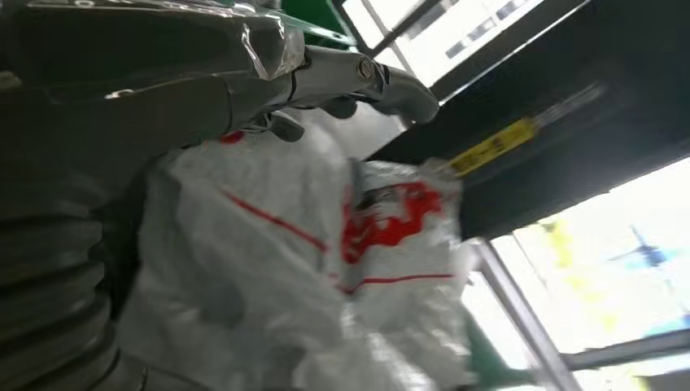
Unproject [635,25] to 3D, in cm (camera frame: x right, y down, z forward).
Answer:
(24.4, -14.7, 29.4)

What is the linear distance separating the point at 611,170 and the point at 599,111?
0.06 m

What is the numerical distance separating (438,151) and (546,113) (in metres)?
0.11

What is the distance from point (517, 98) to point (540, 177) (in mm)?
82

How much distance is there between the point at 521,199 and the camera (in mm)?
363

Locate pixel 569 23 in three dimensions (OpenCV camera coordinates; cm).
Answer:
(20.3, -16.0, 31.5)

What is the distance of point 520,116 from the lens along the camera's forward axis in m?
0.35

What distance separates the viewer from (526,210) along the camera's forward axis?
36.0 cm

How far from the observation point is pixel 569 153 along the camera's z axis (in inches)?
13.14

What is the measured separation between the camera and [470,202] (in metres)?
0.39

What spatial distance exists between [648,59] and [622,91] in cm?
2.9

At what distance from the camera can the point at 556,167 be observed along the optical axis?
34.1 cm

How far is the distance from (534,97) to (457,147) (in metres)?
0.09

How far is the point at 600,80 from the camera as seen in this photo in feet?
1.02

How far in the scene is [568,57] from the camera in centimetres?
32.1

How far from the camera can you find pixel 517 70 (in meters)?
0.34

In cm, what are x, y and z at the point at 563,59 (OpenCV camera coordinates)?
(20.2, -13.0, 32.3)

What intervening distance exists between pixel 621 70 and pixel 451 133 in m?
0.16
